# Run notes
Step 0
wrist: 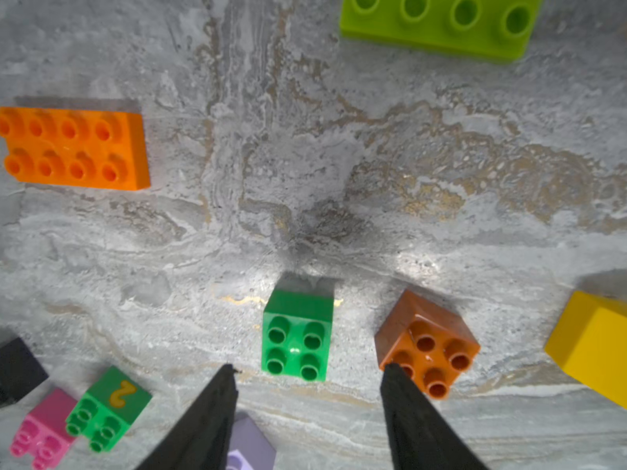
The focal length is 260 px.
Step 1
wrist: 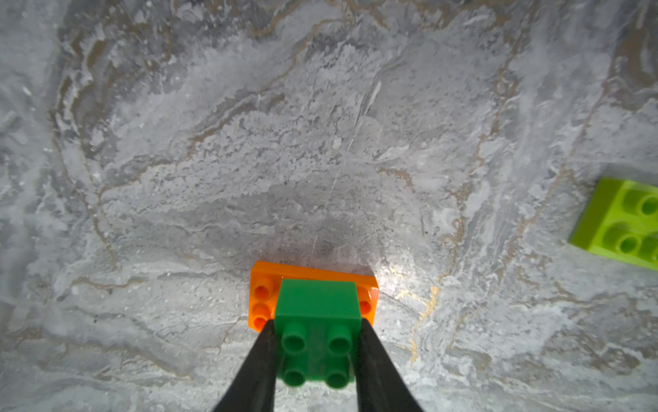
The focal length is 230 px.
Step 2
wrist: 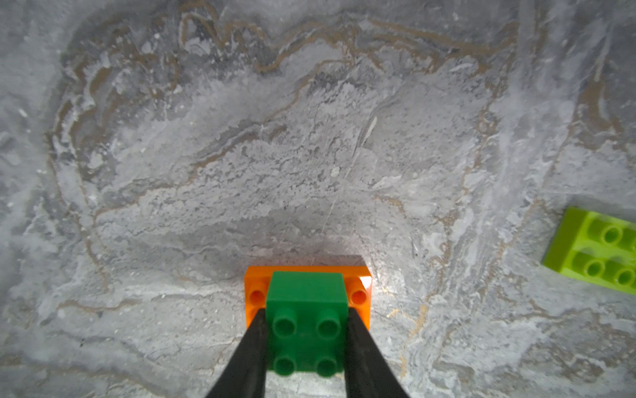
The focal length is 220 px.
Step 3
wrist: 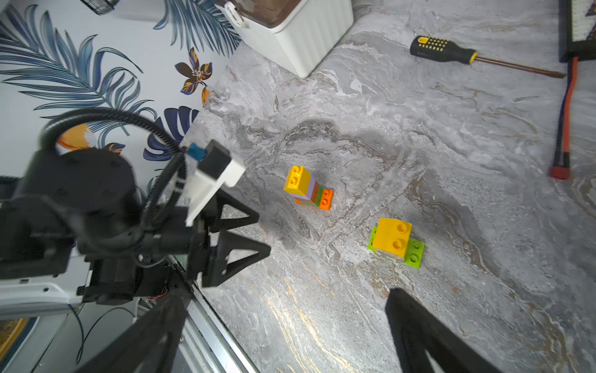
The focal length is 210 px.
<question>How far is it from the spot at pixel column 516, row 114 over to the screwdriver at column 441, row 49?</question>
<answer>14.0 cm.</answer>
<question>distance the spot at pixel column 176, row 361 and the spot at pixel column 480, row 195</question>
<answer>54.9 cm.</answer>
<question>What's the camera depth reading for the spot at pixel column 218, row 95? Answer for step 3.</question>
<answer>64.9 cm.</answer>
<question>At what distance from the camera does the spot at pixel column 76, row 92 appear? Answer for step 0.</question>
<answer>12.2 cm.</answer>
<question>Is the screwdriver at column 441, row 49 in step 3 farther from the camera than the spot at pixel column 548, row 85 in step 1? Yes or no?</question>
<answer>Yes.</answer>
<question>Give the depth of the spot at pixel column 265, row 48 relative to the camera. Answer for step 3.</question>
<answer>51.5 cm.</answer>
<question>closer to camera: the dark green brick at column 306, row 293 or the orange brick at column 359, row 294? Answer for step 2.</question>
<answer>The dark green brick.</answer>
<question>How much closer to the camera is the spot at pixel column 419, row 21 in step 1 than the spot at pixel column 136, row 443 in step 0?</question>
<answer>8.8 cm.</answer>
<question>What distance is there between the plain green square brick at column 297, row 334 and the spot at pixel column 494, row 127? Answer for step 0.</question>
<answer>11.5 cm.</answer>
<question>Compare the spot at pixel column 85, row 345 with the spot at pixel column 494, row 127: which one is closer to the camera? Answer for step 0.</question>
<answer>The spot at pixel column 494, row 127.</answer>
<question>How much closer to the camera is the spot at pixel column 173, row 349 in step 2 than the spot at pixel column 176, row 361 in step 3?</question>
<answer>25.8 cm.</answer>
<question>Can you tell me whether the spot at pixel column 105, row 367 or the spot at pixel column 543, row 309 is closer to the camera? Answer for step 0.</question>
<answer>The spot at pixel column 543, row 309.</answer>
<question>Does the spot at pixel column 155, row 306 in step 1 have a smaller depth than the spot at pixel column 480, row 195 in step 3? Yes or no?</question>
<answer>Yes.</answer>
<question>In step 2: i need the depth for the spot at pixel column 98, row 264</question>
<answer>11.6 cm.</answer>
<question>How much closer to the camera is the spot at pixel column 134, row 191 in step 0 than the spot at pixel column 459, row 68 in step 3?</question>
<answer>20.1 cm.</answer>
